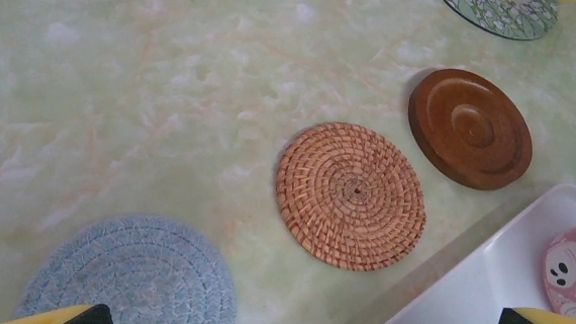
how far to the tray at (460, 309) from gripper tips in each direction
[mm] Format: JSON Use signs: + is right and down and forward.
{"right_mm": 102, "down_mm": 127, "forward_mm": 115}
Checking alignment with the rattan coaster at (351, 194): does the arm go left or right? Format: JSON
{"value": "right"}
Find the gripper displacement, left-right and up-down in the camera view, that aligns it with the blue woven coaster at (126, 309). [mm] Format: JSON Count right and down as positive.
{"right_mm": -89, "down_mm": 84}
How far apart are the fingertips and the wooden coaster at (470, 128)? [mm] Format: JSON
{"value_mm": 277}
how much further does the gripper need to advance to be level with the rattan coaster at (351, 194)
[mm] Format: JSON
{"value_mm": 160}
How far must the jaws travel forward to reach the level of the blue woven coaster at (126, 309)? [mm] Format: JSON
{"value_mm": 72}
